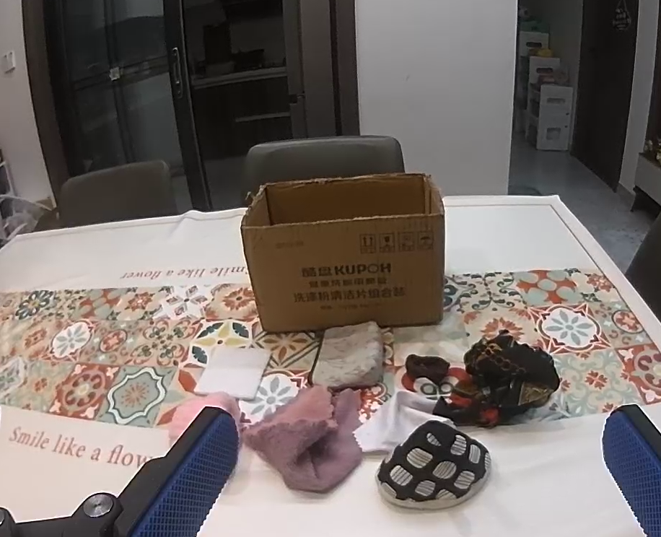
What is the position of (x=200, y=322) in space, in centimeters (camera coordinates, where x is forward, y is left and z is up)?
(62.1, 19.0, -7.5)

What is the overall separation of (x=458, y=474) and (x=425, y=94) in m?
1.499

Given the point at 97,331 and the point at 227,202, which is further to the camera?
the point at 227,202

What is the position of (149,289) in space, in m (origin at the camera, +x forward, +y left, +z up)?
(0.721, 0.313, -0.033)

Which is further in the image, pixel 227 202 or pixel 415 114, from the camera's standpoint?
pixel 227 202

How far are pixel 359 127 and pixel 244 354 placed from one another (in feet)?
4.267

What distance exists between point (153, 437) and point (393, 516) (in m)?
0.273

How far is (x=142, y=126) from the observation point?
186.5 centimetres

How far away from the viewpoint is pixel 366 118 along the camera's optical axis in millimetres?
1632

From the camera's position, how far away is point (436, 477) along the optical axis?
1.061 feet

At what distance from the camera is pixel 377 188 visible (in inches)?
24.04

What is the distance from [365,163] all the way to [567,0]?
3.497 m

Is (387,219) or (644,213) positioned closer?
(387,219)

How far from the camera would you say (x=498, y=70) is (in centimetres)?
146.3

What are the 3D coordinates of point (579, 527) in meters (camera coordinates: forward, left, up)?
(0.286, -0.199, -0.222)

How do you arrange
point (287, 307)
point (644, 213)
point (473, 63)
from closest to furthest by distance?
1. point (287, 307)
2. point (473, 63)
3. point (644, 213)

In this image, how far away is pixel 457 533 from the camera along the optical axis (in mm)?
311

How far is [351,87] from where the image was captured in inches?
62.06

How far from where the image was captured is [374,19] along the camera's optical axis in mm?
1433

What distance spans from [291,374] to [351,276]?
133 mm

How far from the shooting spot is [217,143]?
3.743m

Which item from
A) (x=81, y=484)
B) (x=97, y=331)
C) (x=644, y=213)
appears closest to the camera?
(x=81, y=484)

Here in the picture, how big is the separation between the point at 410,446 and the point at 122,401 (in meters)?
0.367
